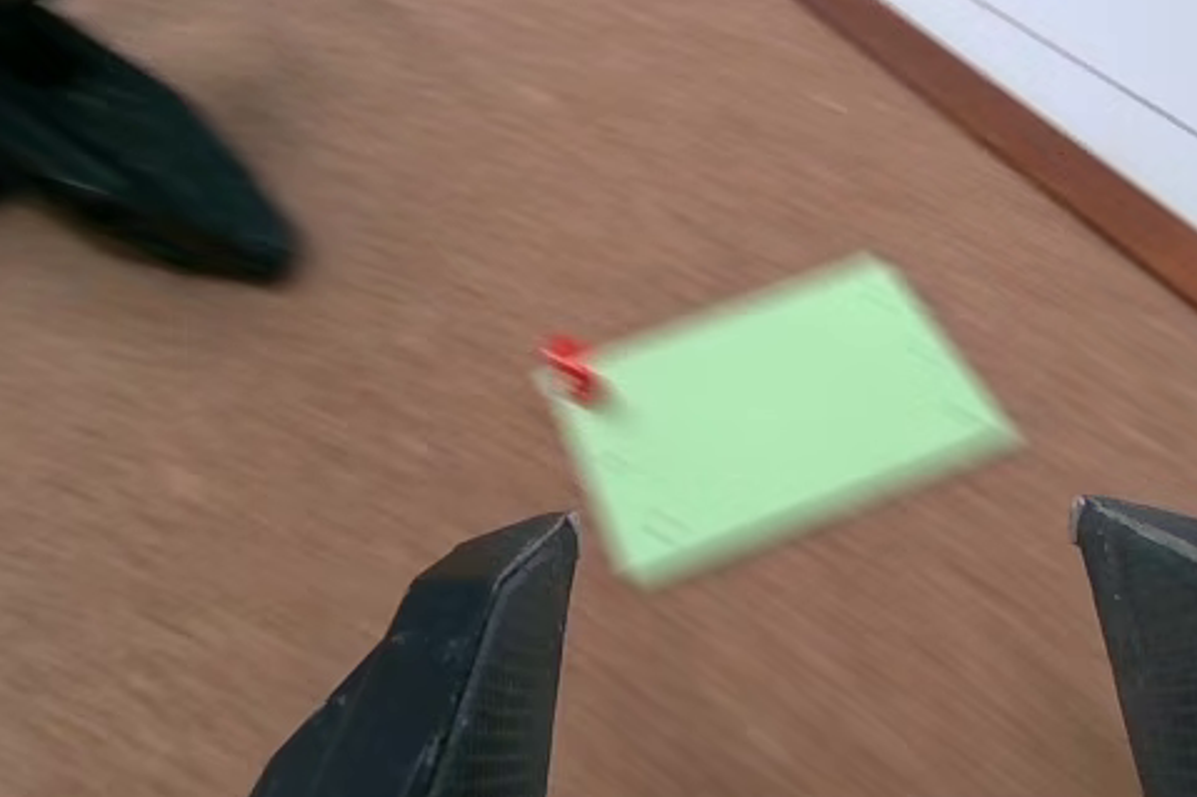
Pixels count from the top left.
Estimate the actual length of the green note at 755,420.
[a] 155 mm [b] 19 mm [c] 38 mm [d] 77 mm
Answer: d
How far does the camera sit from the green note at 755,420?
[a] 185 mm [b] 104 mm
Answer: a
